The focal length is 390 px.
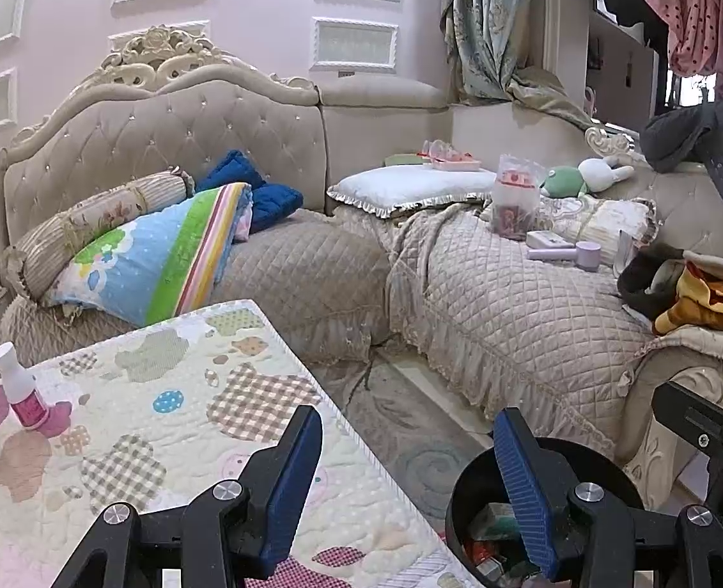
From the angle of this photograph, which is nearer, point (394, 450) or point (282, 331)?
point (394, 450)

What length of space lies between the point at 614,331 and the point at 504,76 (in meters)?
1.329

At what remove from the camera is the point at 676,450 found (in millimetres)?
534

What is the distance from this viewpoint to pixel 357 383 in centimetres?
120.7

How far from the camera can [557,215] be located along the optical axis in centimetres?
112.5

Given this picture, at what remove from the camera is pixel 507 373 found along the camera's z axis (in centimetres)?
87.3

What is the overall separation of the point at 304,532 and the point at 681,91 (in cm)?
356.6

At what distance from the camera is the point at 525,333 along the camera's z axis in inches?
32.32

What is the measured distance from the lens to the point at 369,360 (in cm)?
130.9

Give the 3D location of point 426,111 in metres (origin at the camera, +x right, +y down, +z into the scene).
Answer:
(0.320, -0.969, 1.911)

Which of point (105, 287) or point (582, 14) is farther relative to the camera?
point (582, 14)

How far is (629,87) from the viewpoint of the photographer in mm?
2267

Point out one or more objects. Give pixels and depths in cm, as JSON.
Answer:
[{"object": "patchwork-quilted table", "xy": [170, 448], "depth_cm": 35.4}]

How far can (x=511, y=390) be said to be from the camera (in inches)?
34.03

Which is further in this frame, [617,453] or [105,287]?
[105,287]

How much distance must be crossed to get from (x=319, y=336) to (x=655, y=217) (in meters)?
1.146

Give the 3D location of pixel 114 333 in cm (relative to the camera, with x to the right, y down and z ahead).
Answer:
(-66.9, 9.0, 90.9)

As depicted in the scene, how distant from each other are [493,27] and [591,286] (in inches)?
52.49
